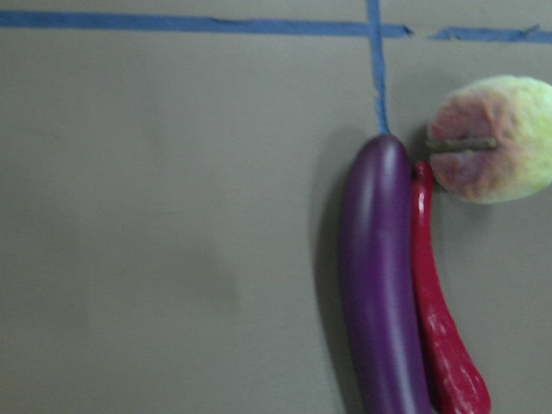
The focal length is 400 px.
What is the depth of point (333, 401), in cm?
24.7
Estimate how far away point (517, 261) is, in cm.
28.9
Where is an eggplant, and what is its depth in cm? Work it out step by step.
Pixel: (374, 222)
Edges: (339, 280), (411, 273)
Apparent span = √((411 − 339)² + (280 − 273)²) = 72 px
Real span ≈ 4.1 cm
Depth = focal length × real span / apparent span = 400 × 4.1 / 72 = 22.8 cm
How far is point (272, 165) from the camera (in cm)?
24.9
